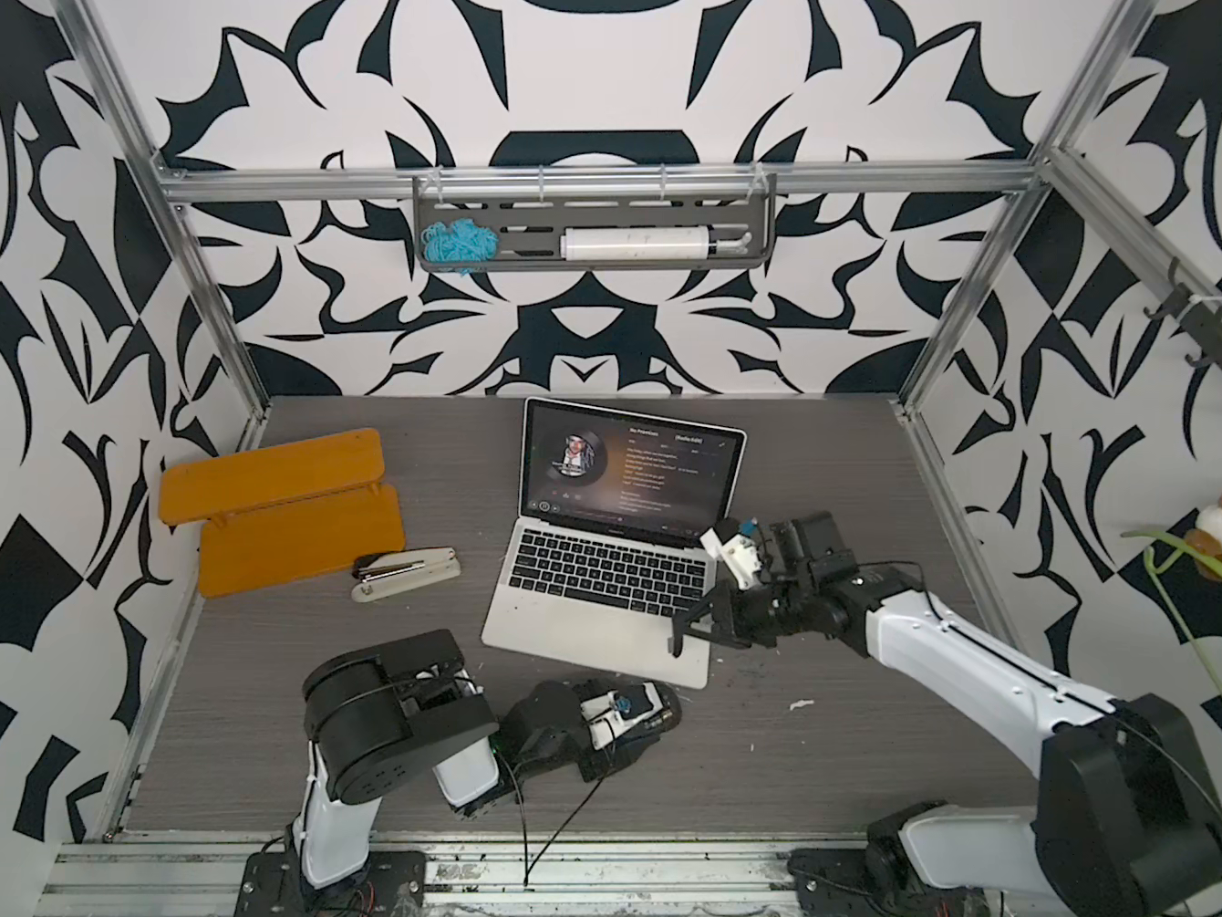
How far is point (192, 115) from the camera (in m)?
0.88
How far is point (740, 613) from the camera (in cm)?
75.2
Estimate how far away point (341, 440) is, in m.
0.98
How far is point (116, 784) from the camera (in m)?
0.86
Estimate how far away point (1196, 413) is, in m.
0.73
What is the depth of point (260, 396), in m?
1.23
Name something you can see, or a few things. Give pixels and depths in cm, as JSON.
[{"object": "teal scrubber ball", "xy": [461, 243], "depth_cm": 92.0}, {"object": "beige black stapler", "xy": [378, 574], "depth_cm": 97.7}, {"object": "white roll on shelf", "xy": [579, 243], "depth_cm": 90.7}]
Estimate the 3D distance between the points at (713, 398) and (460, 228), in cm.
55.9
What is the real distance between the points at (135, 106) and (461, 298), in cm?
48.5
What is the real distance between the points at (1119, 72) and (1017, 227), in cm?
20.5
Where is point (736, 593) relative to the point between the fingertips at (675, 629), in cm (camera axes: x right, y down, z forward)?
5.4, -5.5, -6.9
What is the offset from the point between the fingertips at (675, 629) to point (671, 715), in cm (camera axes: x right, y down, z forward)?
0.0, 11.2, 2.4
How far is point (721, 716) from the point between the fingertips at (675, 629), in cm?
14.5
